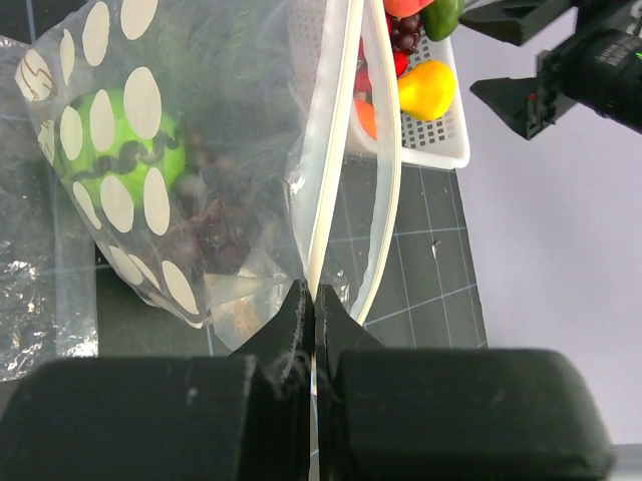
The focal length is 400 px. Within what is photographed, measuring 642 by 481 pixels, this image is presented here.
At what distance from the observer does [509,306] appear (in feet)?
2.475

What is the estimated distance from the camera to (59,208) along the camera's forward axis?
10.86 inches

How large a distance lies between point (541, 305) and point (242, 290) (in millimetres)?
703

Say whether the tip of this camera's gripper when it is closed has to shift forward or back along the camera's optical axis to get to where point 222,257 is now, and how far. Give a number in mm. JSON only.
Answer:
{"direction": "forward", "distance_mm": 26}

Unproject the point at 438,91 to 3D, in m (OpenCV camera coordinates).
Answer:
(0.152, -0.197, 0.510)

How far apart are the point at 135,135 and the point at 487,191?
2.322 feet

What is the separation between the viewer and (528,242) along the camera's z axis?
2.370 ft

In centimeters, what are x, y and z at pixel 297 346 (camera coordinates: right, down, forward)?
(-0.5, 2.3, 8.6)

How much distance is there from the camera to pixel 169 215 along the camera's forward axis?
19.4cm

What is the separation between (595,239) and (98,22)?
29.02 inches

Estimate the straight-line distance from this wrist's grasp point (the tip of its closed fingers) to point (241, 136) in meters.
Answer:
0.066

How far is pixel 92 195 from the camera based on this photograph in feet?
0.774

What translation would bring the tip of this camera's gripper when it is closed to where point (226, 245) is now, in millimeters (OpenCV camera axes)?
(-38, -17, 22)

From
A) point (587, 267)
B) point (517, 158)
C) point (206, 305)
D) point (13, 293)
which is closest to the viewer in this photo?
point (206, 305)

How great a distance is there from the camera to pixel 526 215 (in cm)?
72.1

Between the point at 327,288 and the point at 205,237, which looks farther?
the point at 205,237

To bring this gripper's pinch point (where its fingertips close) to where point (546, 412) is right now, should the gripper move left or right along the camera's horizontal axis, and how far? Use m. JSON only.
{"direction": "right", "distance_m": 0.021}

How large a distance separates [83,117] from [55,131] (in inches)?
1.64

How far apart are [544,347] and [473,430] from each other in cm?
81.5

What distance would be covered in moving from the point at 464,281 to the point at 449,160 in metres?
0.277

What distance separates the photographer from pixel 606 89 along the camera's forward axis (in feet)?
0.966

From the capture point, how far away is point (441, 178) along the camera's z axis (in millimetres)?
707

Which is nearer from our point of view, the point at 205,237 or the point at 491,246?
the point at 205,237

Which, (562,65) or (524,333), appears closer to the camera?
(562,65)

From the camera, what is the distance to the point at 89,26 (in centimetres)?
20.0

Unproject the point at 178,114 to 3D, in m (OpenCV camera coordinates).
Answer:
(-0.064, -0.057, 0.173)

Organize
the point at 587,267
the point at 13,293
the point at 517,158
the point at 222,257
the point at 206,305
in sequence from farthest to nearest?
1. the point at 517,158
2. the point at 587,267
3. the point at 13,293
4. the point at 206,305
5. the point at 222,257
